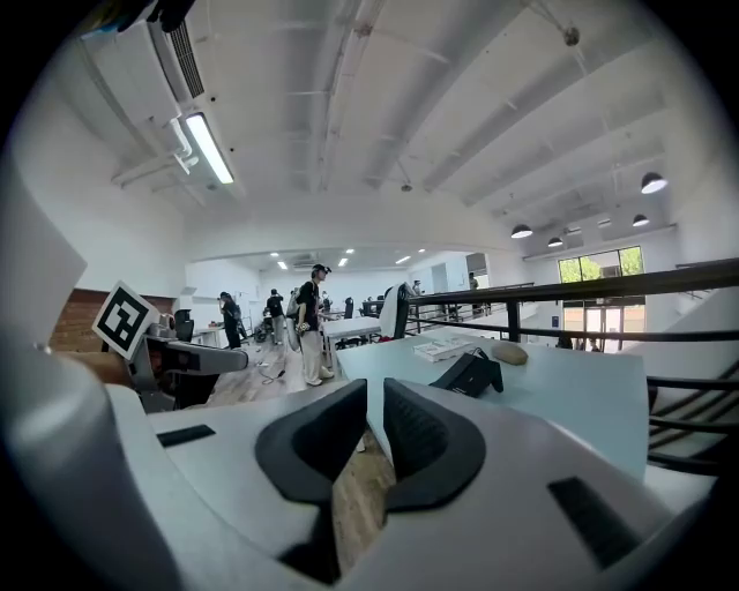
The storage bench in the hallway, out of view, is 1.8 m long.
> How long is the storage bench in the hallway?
1.8 m
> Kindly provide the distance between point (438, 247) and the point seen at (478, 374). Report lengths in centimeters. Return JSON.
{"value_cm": 452}
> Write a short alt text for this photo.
Fisheye view from a gripper of a bright, white-walled workspace with people standing in the background.
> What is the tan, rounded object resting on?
It is resting on the pale table beside the dark railing.
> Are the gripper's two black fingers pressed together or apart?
The two black fingers are apart, with a gap between them.
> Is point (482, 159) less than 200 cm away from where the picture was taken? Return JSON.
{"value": false}
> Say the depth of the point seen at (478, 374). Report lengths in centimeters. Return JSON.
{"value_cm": 38}
